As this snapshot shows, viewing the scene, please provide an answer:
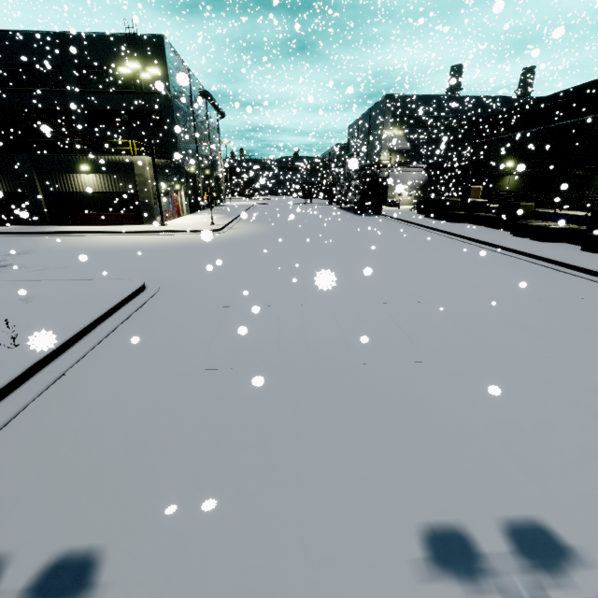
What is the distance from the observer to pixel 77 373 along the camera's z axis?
5.23 metres

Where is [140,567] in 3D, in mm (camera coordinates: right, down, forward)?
(-1358, 2304, 2564)

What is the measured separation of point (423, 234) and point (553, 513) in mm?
19245

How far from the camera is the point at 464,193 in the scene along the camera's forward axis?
2414 centimetres

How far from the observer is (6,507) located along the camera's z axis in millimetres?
3041

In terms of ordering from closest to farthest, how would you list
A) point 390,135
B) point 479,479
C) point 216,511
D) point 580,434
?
point 216,511
point 479,479
point 580,434
point 390,135

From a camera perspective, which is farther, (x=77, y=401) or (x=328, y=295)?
(x=328, y=295)

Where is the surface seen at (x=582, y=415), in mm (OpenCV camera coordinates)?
(4053, 1663, 4273)

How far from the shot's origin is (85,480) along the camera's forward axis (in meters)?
3.31

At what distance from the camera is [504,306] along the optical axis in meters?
8.20

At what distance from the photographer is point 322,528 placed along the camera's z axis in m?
2.85

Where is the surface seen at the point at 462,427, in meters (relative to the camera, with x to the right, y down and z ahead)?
(2.20, 1.74, 4.04)

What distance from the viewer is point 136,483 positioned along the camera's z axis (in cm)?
329

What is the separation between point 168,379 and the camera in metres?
5.05

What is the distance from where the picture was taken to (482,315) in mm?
7582

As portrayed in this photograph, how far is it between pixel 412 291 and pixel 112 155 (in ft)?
75.7

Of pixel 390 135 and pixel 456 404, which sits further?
pixel 390 135

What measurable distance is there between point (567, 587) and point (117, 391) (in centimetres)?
566

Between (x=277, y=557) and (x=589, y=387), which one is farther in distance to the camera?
(x=589, y=387)

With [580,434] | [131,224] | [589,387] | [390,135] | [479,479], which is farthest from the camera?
[390,135]

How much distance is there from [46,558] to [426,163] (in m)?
51.8

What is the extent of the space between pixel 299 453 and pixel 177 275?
9.08 m

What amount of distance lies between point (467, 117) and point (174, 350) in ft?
179
